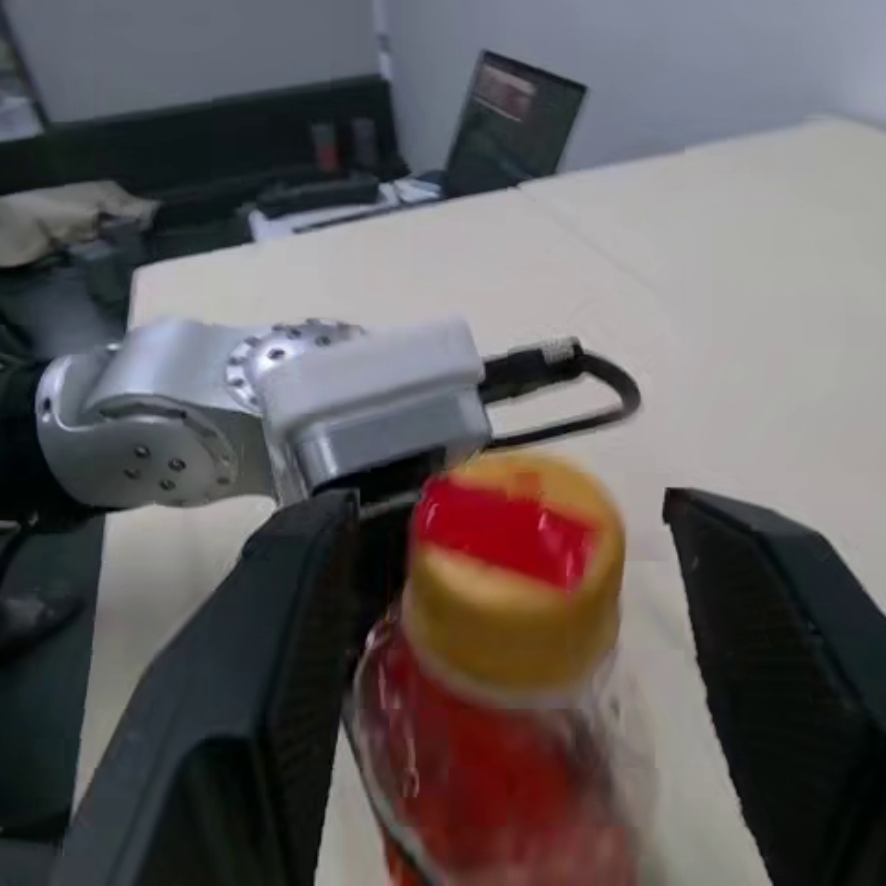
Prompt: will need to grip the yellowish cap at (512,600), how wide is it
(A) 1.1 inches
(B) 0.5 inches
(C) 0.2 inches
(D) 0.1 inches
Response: A

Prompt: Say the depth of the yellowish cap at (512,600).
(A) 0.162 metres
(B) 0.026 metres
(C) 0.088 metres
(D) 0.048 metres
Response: C

